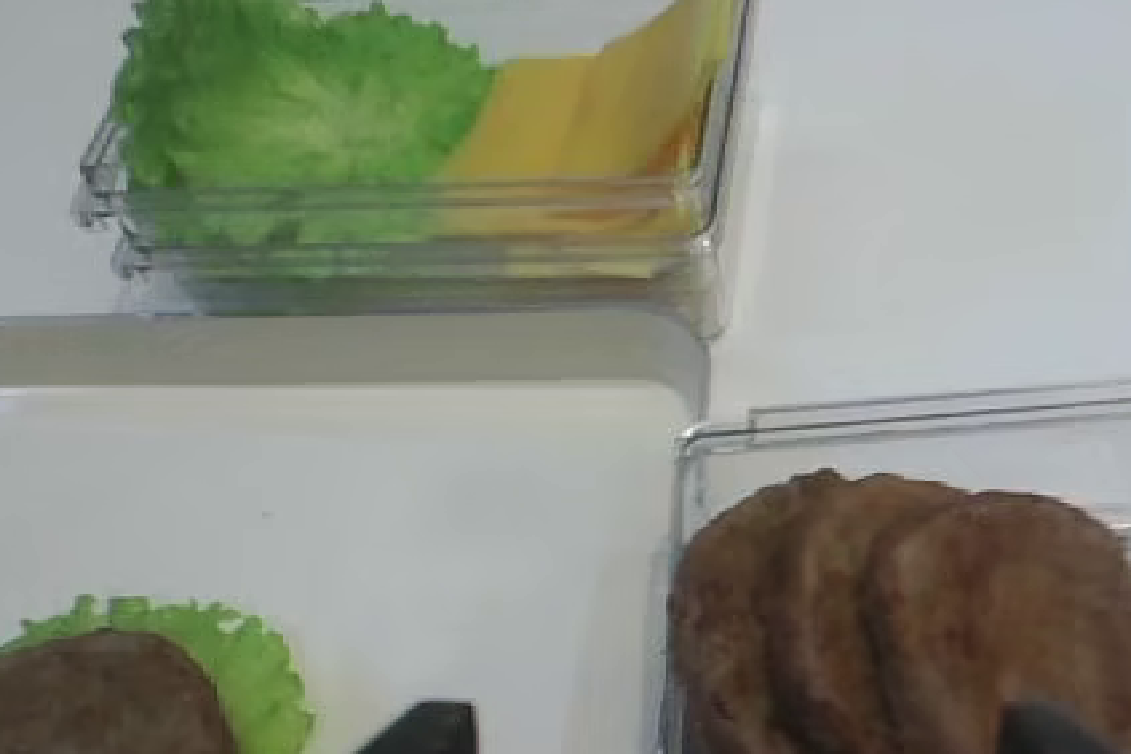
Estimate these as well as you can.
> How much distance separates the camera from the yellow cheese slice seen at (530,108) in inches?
Measured from the camera, the yellow cheese slice seen at (530,108) is 17.2 inches away.
